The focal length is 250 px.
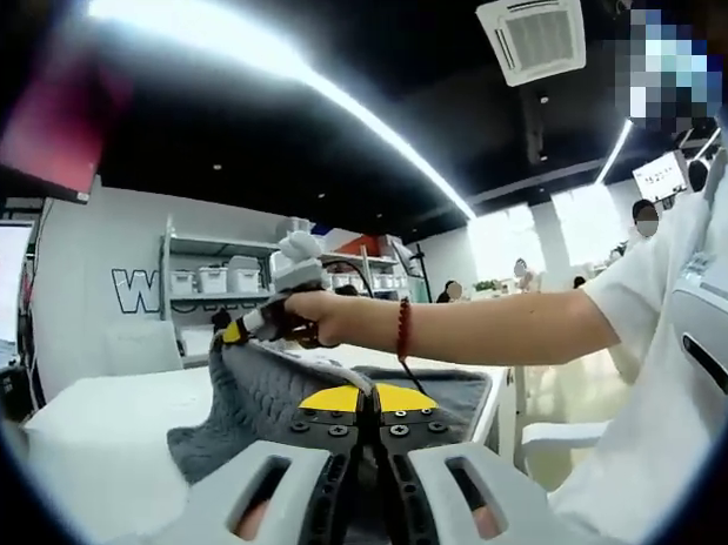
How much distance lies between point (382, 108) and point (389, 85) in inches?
12.60

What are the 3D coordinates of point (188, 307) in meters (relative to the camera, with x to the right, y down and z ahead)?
(-1.887, 0.366, 2.185)

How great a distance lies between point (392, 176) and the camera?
139.60 inches

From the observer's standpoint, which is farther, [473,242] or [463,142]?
[473,242]

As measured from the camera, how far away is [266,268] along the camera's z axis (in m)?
3.17

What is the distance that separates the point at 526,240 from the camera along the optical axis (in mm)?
4453

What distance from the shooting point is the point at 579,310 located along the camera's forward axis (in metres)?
0.17

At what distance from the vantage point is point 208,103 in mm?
1519

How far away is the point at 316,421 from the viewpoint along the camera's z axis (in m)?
0.07

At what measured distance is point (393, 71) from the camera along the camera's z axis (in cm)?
173.2

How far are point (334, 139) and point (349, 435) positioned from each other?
116.73 inches

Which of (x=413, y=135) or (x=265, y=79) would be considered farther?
(x=413, y=135)

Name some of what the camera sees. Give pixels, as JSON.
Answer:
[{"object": "white table", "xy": [97, 428]}, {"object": "grey knitted towel", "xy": [261, 399]}]

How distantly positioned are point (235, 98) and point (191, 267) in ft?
5.92

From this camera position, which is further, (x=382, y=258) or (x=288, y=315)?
(x=382, y=258)

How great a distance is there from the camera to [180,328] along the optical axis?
6.018ft

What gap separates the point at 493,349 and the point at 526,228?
5.51 metres

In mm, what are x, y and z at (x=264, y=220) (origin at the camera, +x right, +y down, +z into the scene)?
(-1434, -753, 3329)
